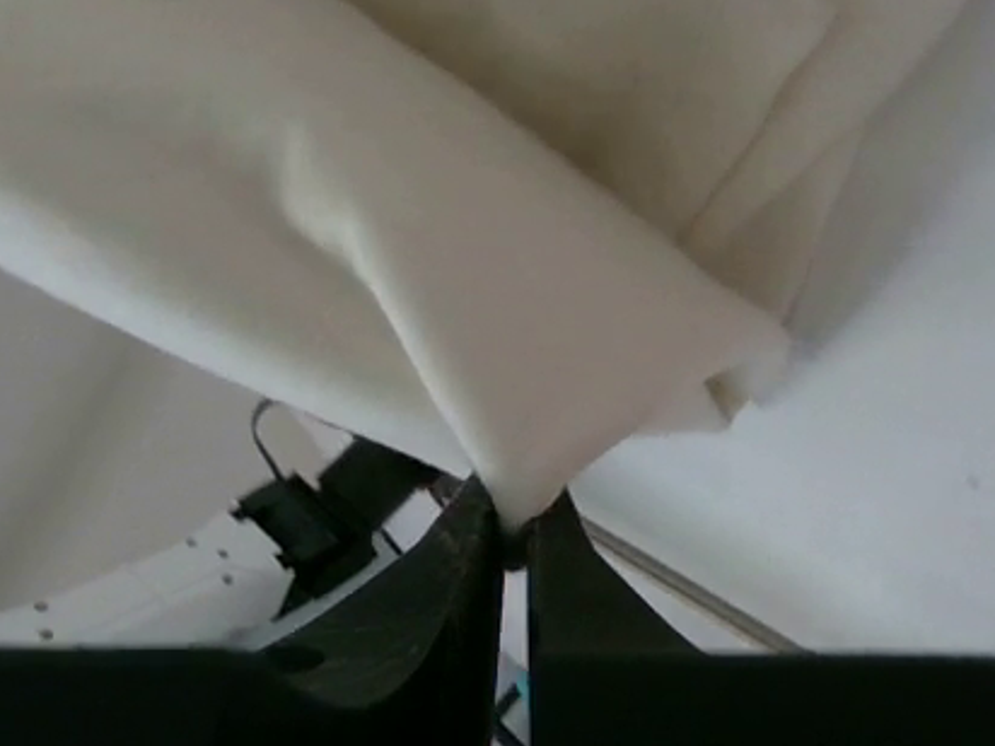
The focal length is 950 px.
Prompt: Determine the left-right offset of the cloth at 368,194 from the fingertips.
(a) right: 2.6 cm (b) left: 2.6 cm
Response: b

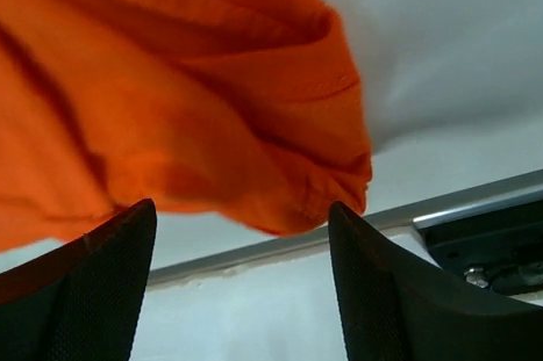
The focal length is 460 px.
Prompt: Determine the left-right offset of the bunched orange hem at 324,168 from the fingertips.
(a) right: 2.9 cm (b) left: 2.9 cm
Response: a

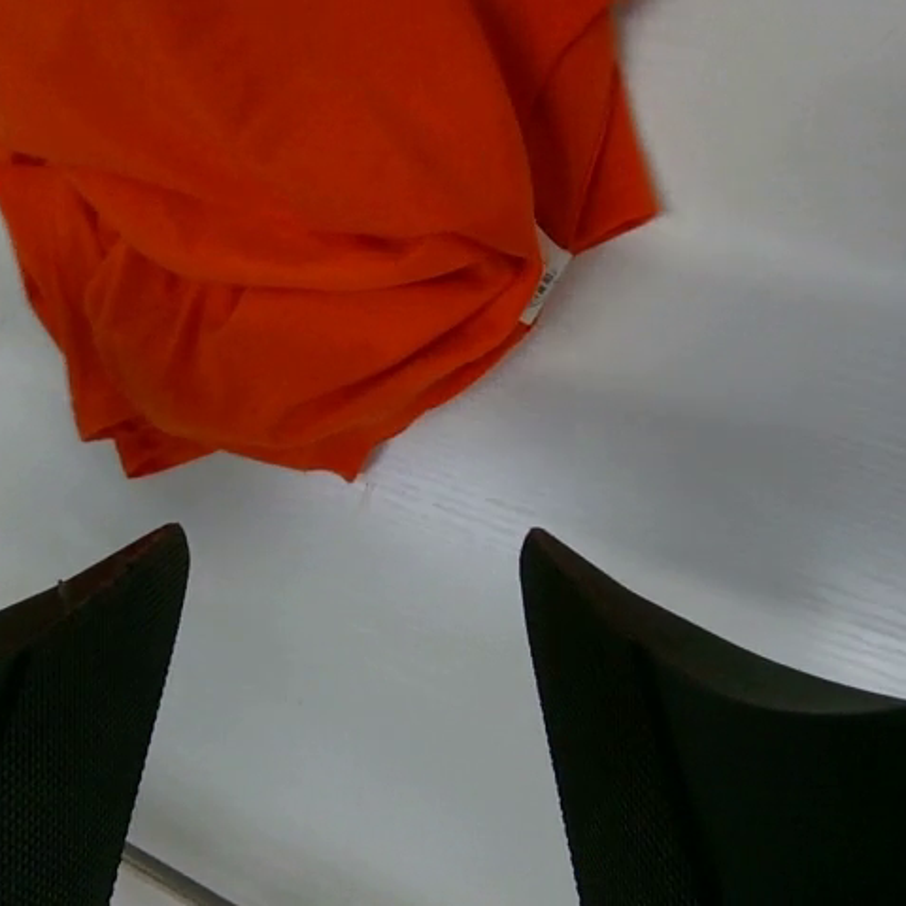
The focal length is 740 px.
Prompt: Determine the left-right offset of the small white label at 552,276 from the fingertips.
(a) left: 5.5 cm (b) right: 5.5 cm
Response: b

